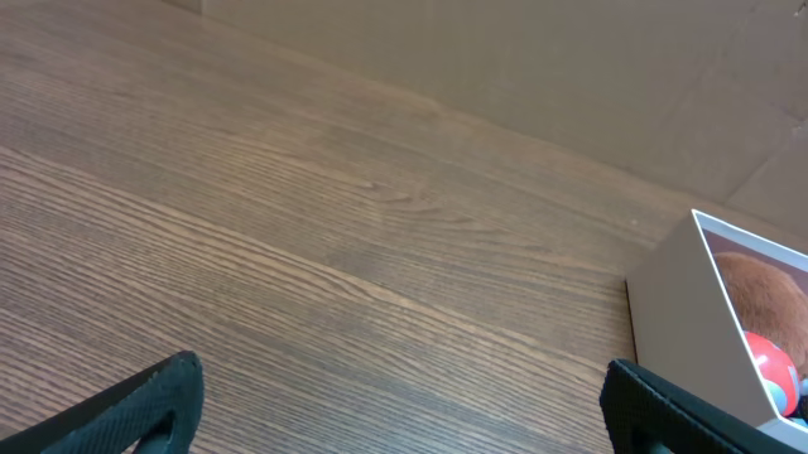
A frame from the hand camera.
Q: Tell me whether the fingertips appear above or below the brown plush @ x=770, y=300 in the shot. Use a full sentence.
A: In the shot, the fingertips are below the brown plush @ x=770, y=300.
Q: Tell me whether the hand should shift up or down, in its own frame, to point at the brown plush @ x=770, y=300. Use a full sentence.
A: For pointing at the brown plush @ x=770, y=300, the required vertical shift in the tool frame is down.
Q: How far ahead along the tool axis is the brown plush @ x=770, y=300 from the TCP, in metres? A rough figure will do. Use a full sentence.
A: Along where the gripper points, the separation between its tips and the brown plush @ x=770, y=300 is 0.16 metres.
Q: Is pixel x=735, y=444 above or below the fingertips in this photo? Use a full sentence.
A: In the photo, pixel x=735, y=444 is below the fingertips.
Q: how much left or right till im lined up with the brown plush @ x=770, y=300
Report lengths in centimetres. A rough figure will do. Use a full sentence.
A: Relative to the jaws, the side-to-side position of the brown plush @ x=770, y=300 is 26 centimetres right.
